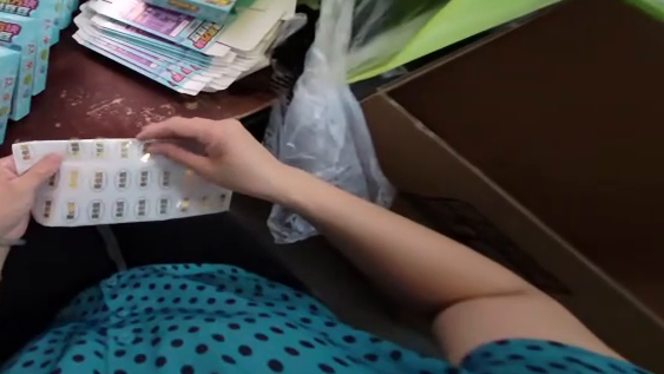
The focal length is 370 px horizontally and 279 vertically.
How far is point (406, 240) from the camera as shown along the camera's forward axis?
1.288 feet

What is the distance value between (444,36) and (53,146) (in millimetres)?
401

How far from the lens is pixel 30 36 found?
30.7 centimetres

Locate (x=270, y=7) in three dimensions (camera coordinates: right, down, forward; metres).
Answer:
(-0.058, -0.338, 0.526)

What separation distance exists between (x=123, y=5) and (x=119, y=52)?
98mm

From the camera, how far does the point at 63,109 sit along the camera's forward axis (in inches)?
16.34

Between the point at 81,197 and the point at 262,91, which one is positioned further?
the point at 262,91

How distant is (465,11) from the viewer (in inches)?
14.71

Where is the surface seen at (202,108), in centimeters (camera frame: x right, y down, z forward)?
(-15.2, -13.0, 49.8)

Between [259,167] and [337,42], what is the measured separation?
286mm

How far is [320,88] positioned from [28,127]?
39.9 centimetres

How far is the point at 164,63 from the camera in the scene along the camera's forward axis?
459mm

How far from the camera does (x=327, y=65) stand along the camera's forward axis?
50.4cm

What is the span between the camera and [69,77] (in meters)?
0.423

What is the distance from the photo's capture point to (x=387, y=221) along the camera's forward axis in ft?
1.270

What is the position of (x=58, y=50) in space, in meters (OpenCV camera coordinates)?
(-0.361, -0.249, 0.418)

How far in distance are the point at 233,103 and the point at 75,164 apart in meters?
0.284

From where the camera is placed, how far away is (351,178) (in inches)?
22.69

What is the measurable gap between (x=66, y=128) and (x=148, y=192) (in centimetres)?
21.0
